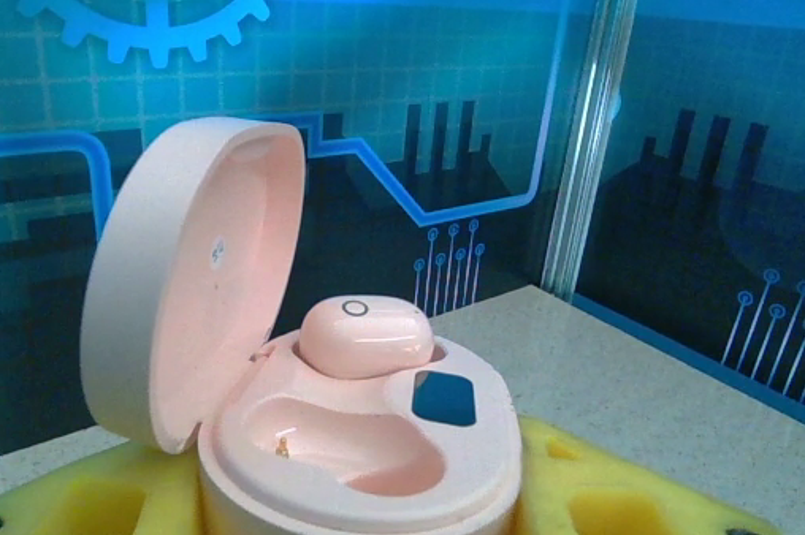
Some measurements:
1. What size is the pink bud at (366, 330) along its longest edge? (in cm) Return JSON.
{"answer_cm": 2.0}
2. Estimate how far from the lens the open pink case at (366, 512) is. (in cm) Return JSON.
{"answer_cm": 6.0}
